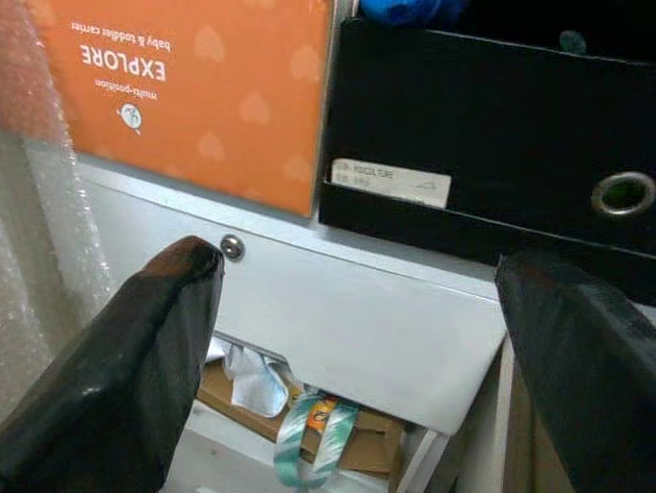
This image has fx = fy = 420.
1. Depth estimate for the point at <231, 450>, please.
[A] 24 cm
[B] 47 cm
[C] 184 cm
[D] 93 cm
[B] 47 cm
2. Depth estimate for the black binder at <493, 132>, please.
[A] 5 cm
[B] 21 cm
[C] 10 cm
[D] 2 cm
[B] 21 cm
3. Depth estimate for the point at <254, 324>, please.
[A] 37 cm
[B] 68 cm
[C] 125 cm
[A] 37 cm
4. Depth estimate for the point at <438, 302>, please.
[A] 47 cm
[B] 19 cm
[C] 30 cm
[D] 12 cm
[C] 30 cm
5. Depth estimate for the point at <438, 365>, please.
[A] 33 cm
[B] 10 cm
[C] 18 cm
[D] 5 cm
[A] 33 cm
